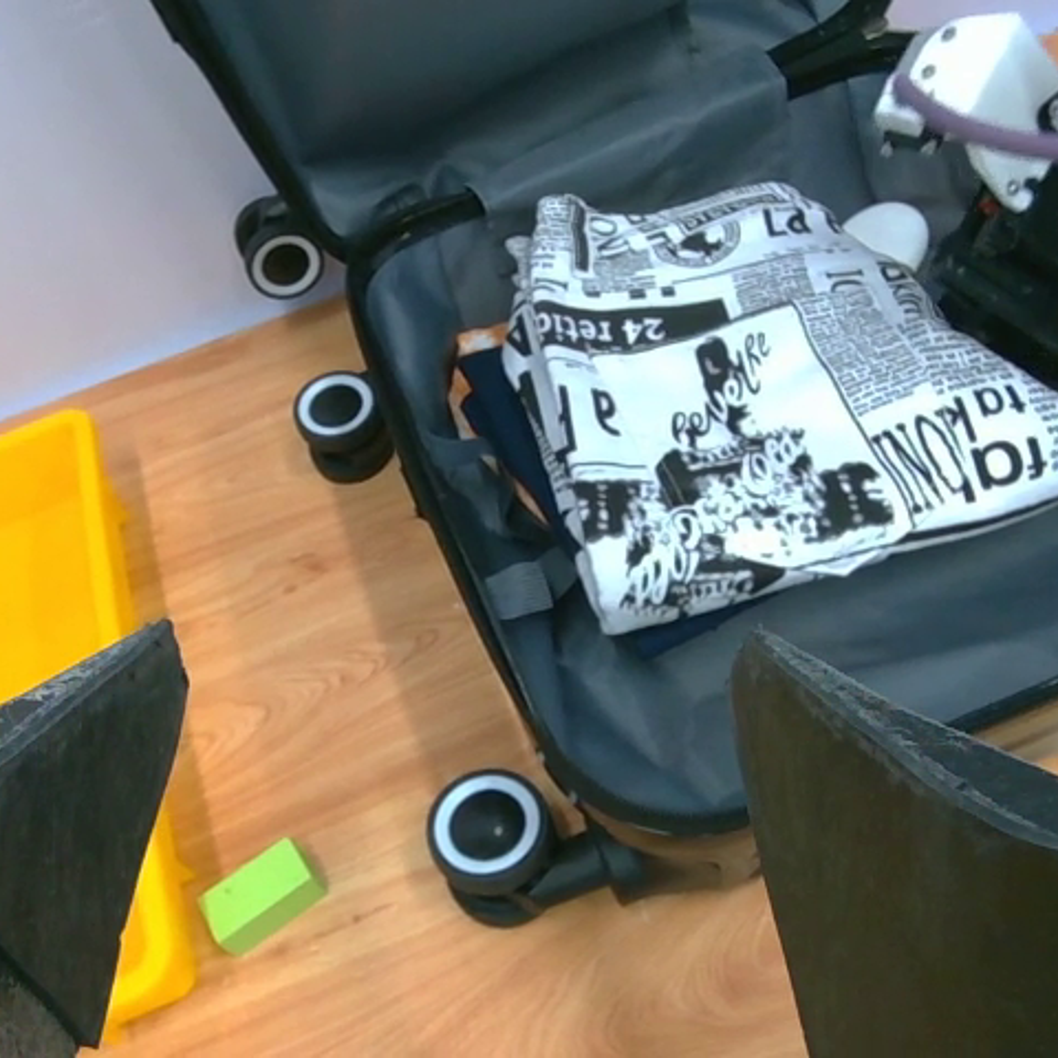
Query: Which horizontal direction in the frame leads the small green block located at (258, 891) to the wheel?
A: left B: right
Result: B
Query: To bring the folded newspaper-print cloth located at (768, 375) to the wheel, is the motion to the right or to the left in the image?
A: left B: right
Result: A
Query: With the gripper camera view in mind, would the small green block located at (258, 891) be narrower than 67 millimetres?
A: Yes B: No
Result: A
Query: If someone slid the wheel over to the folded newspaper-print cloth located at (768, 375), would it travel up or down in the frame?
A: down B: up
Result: B
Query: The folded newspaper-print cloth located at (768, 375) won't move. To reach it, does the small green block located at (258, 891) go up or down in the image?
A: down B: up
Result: B
